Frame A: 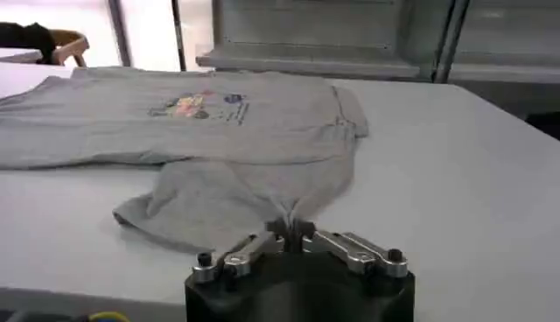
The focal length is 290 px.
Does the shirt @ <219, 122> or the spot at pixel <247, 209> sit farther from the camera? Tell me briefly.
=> Farther: the shirt @ <219, 122>
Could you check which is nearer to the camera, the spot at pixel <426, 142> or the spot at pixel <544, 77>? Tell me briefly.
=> The spot at pixel <426, 142>.
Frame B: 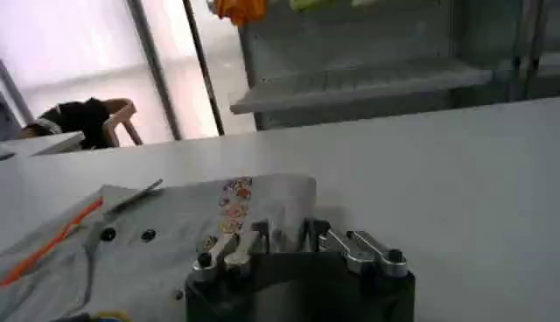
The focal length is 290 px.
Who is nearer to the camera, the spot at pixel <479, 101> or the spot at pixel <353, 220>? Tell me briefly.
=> That's the spot at pixel <353, 220>.
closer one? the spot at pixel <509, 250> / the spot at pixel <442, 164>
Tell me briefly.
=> It's the spot at pixel <509, 250>.
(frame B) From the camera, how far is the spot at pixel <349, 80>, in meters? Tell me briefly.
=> Close to 1.139 m.
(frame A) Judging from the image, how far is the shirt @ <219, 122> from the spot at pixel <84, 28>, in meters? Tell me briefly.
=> It comes to 1.981 m.
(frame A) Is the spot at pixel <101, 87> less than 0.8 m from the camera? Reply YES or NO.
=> YES
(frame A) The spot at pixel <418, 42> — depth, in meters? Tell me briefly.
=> Depth: 1.332 m.
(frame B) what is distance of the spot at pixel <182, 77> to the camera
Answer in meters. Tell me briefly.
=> I'd estimate 1.777 m.
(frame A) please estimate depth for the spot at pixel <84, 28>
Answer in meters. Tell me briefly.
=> Roughly 1.805 m from the viewpoint.
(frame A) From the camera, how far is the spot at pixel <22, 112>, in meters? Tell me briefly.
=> That's 0.436 m.
